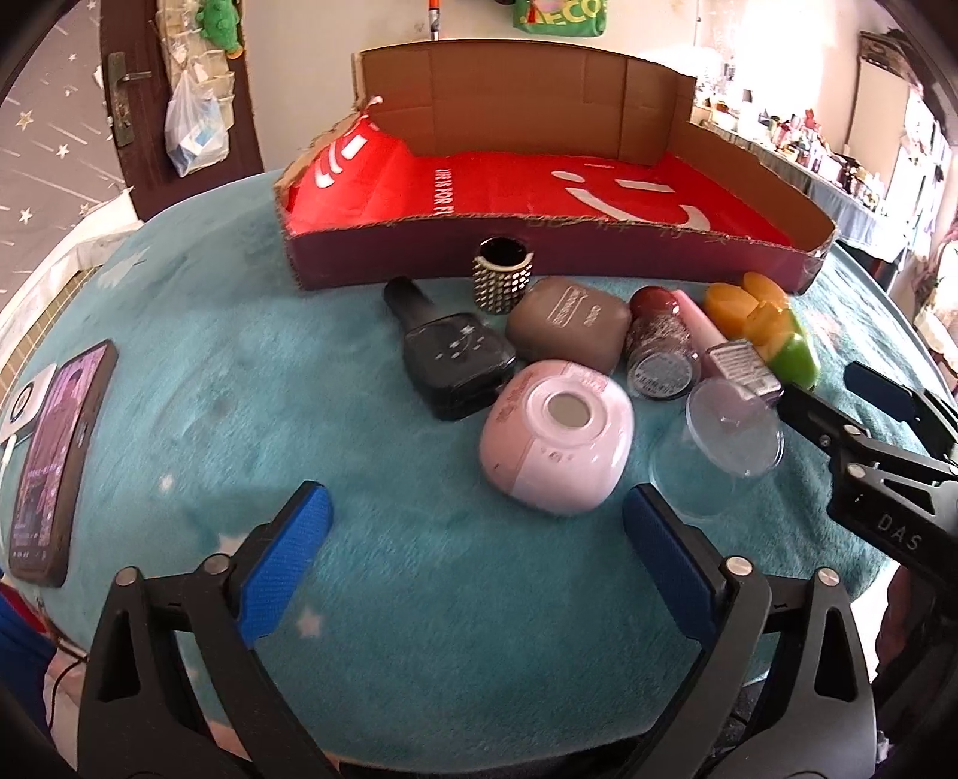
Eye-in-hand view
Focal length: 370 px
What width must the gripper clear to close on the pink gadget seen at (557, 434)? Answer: Approx. 0.044 m.
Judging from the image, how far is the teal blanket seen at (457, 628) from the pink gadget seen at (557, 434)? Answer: Approx. 0.063 m.
